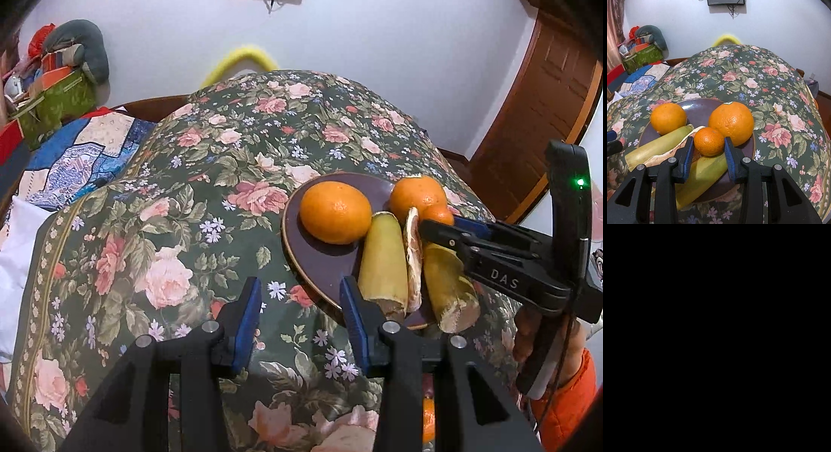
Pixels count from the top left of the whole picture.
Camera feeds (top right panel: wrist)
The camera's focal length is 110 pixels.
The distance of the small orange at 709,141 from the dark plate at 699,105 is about 12.4 centimeters.
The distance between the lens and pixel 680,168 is 6.7 centimeters.
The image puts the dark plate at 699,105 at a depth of 21.6 centimeters.
